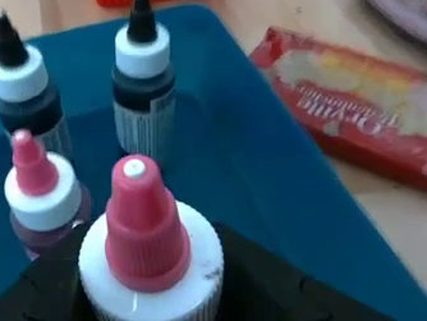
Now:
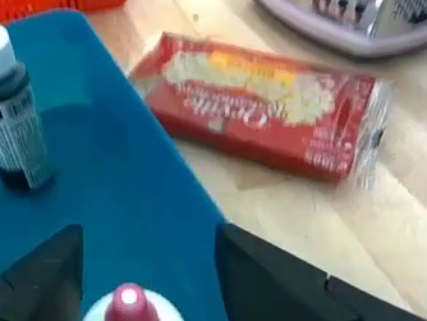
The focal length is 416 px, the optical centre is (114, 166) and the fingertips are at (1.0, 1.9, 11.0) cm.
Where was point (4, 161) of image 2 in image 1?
[136, 148]
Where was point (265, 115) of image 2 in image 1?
[380, 123]
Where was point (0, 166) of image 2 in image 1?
[127, 150]
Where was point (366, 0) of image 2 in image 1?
out of view
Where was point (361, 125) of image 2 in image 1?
out of view
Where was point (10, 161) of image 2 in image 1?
[142, 149]
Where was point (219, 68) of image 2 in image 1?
[330, 70]
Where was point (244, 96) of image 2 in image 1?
[358, 102]
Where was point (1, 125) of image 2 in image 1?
[145, 118]
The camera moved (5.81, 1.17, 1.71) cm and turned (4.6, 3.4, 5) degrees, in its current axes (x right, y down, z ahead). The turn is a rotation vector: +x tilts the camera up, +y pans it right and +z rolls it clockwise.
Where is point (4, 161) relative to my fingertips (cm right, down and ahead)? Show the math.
Same point in image 1: (136, 148)
Lens distortion: small
With the camera's turn undone = (136, 148) rotated by (-4.6, -3.4, -5) degrees = (111, 181)
Shift in x = 111 - 4 = 107 px
Pixels from centre = 111 - 114 = -3 px
Depth = (focal length × move right - pixels from centre × move ahead) / shift = (416 × 5.81 - (-3) × 1.71) / 107 = (2416.96 - (-5.13)) / 107 = 2422.09 / 107 = 22.6 cm
Right of the camera = (x - centre x) × depth / focal length = (4 - 114) × 22.6 / 416 = -6.0 cm
Down from the camera = (y - centre y) × depth / focal length = (161 - 166) × 22.6 / 416 = -0.3 cm
Offset = (right, down, depth) - fingertips = (-6.0, -0.3, 22.6) - (1.0, 1.9, 11.0) = (-7.0, -2.2, 11.6) cm
Between the fingers? no
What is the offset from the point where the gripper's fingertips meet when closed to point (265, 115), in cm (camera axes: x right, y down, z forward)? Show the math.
Same point in image 1: (380, 123)
Lens distortion: small
With the camera's turn undone = (380, 123) rotated by (-4.6, -3.4, -5) degrees = (342, 136)
Shift in x = 342 - 265 = 77 px
Pixels from centre = 342 - 114 = 228 px
Depth = (focal length × move right - pixels from centre × move ahead) / shift = (416 × 5.81 - 228 × 1.71) / 77 = (2416.96 - 389.88) / 77 = 2027.08 / 77 = 26.3 cm
Right of the camera = (x - centre x) × depth / focal length = (265 - 114) × 26.3 / 416 = 9.5 cm
Down from the camera = (y - centre y) × depth / focal length = (115 - 166) × 26.3 / 416 = -3.2 cm
Offset = (right, down, depth) - fingertips = (9.5, -3.2, 26.3) - (1.0, 1.9, 11.0) = (8.5, -5.1, 15.3) cm
Between the fingers? no
